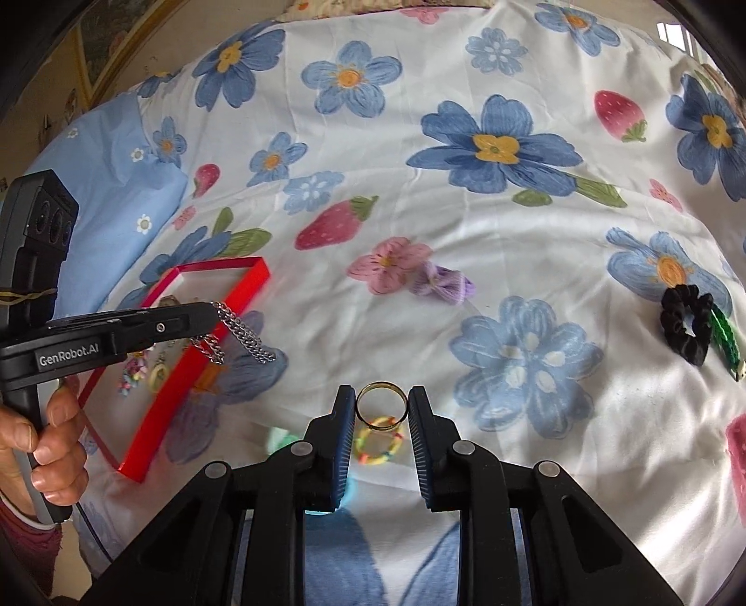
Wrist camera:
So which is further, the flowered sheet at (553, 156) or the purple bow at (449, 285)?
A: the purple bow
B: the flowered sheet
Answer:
B
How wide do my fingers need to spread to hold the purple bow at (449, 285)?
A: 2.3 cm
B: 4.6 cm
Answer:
A
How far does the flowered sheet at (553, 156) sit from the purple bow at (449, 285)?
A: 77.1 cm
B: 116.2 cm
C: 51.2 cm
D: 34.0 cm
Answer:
D
